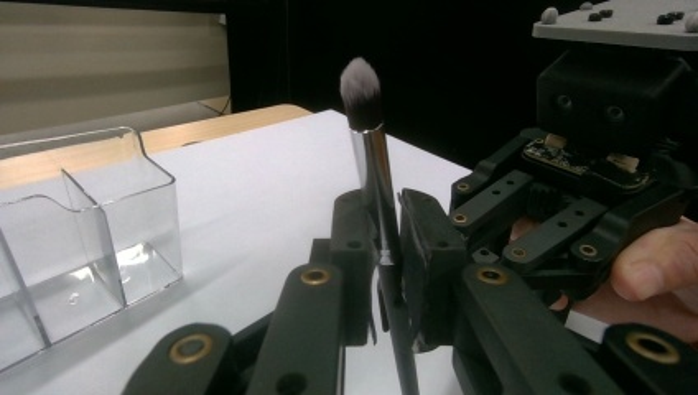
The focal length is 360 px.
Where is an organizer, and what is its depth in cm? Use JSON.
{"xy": [91, 250], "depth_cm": 19.7}
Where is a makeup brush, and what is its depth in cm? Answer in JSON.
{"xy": [359, 84], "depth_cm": 6.9}
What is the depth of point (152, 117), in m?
1.751
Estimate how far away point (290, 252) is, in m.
0.312
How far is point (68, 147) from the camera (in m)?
0.217
